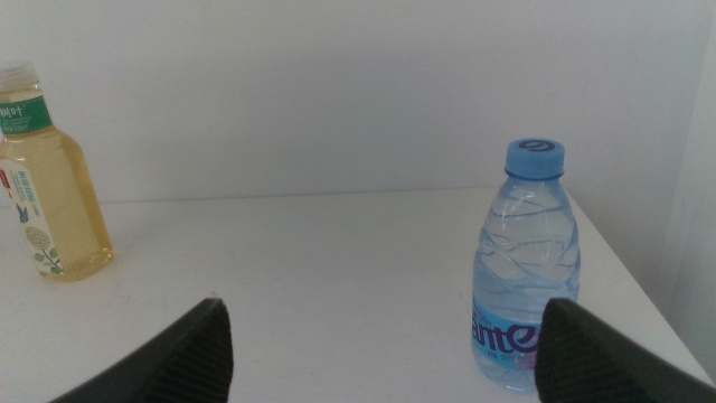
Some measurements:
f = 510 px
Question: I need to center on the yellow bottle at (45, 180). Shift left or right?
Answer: left

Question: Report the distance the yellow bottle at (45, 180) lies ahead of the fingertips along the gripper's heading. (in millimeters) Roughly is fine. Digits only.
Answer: 330

